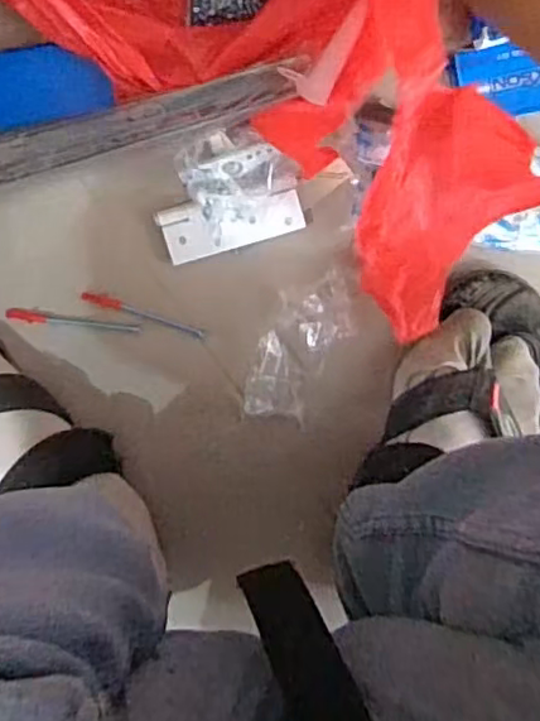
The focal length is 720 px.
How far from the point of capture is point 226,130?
0.47 metres

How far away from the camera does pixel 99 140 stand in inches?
18.50

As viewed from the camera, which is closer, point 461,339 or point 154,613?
point 154,613

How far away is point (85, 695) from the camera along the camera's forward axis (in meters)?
0.25

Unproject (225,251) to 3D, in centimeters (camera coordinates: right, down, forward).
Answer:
(-3.3, -8.2, 52.8)

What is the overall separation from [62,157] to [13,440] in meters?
0.20

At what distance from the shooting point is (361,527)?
1.650ft

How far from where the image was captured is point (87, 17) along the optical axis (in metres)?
0.41

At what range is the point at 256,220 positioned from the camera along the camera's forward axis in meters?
0.52

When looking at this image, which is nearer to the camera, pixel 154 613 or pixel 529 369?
pixel 154 613

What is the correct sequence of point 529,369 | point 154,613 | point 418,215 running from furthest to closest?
point 529,369 > point 418,215 > point 154,613

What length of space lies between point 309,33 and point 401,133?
0.10 meters

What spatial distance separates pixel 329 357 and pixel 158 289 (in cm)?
14.0

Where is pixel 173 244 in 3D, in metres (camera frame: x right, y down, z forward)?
(-0.071, -0.086, 0.520)

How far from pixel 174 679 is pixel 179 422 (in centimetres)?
22.3

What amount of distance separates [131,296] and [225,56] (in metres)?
0.19

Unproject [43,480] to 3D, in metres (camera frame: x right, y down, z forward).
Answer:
(-0.155, 0.074, 0.525)

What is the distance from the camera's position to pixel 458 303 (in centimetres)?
54.2

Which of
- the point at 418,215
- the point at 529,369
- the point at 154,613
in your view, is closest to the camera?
the point at 154,613

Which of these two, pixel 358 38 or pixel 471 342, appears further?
pixel 471 342

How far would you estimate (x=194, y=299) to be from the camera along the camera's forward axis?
0.55m

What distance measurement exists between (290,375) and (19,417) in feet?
0.65

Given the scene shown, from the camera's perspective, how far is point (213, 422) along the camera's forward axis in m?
0.59
